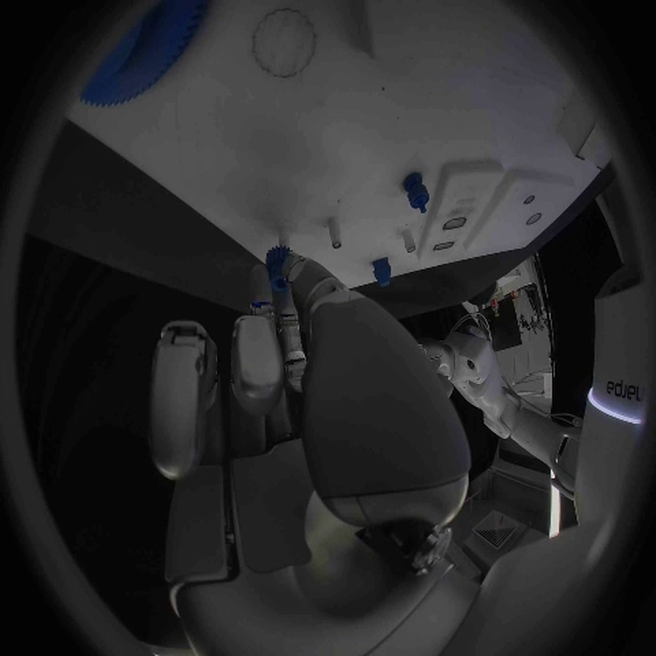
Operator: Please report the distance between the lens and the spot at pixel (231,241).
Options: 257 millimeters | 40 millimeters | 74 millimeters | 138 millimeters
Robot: 138 millimeters
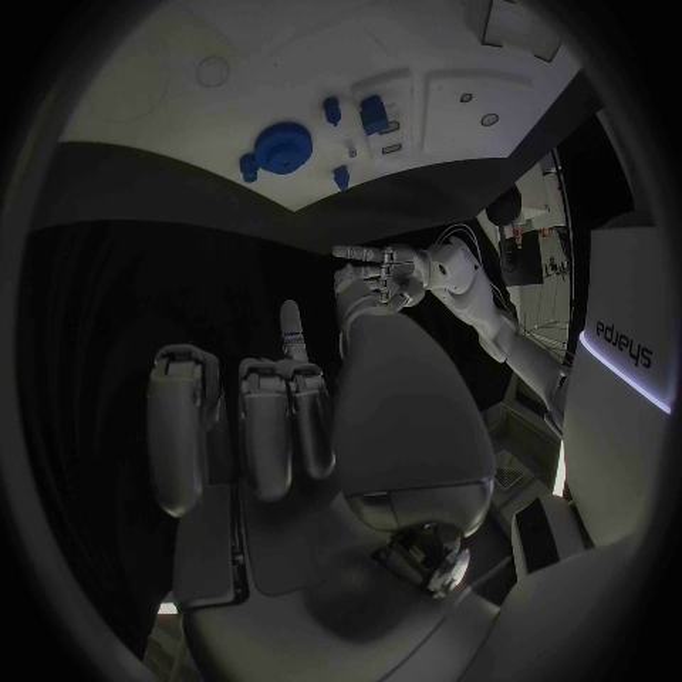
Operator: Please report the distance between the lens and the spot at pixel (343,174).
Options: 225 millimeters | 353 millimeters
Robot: 225 millimeters
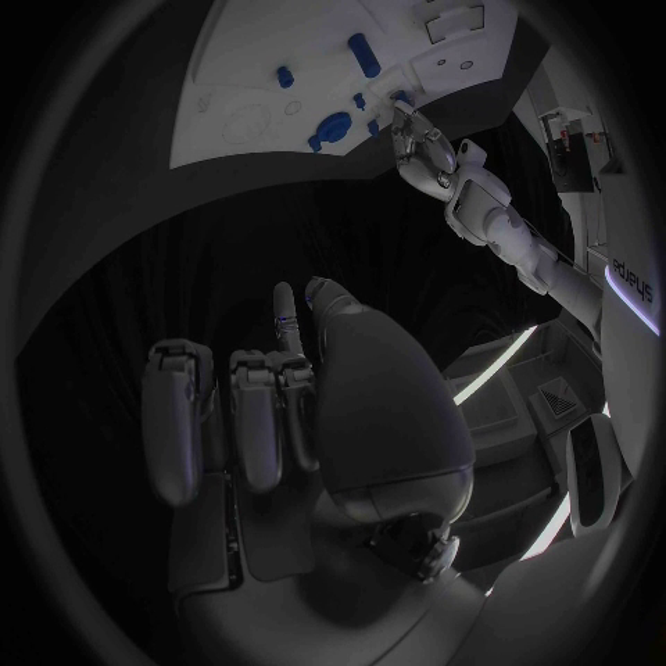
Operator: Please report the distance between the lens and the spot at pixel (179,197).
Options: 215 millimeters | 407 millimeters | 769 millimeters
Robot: 215 millimeters
